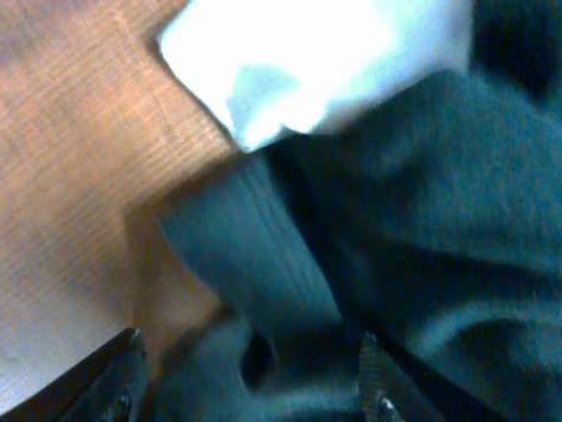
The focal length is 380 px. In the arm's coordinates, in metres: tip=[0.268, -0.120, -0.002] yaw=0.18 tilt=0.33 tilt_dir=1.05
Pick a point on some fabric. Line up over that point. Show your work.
Fabric: pixel (454, 205)
Going straight down, the gripper lands at: (239, 320)
Error right in the picture ≈ 0.055 m
Error up in the picture ≈ 0.035 m
Picture right, in the arm's axes = (cos(yaw), sin(yaw)) = (cos(0.18), sin(0.18)) = (0.984, 0.179)
Picture up, in the arm's axes = (-sin(yaw), cos(yaw)) = (-0.179, 0.984)
Move = error right × picture right + error up × picture up = 0.055 × (0.984, 0.179) + 0.035 × (-0.179, 0.984) = (0.048, 0.044) m
Target = tip + move = (0.268, -0.120) + (0.048, 0.044) = (0.316, -0.076) m
Distance to move = √(0.048² + 0.044²) = 0.065 m
Lined up to begin with (within 0.02 m)? 0.065 ≥ 0.02, so no
